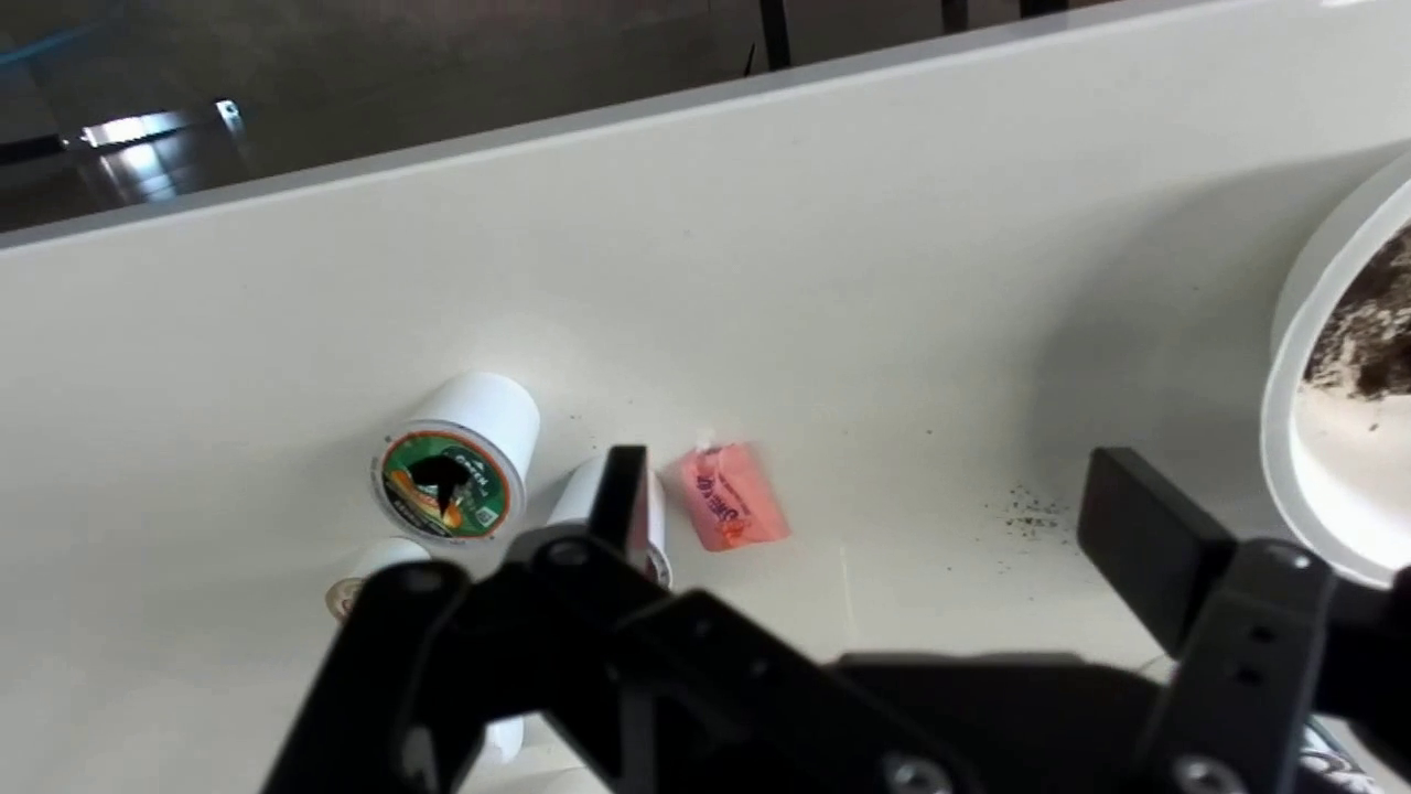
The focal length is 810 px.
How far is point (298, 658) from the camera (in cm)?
36.2
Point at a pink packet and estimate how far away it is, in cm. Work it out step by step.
Pixel: (732, 497)
Opposite edges: (690, 515), (767, 481)
Apparent span = √((767 − 690)² + (515 − 481)²) = 84 px
Actual span ≈ 3.1 cm
Depth = focal length × actual span / apparent span = 810 × 3.1 / 84 = 29.9 cm
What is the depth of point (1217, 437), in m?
0.274
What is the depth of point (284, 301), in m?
0.275
